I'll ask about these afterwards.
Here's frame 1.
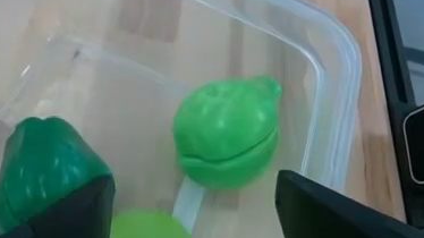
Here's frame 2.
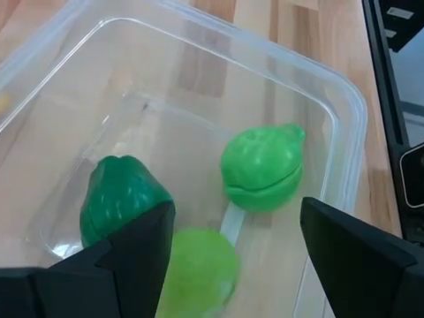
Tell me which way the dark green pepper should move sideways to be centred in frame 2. right
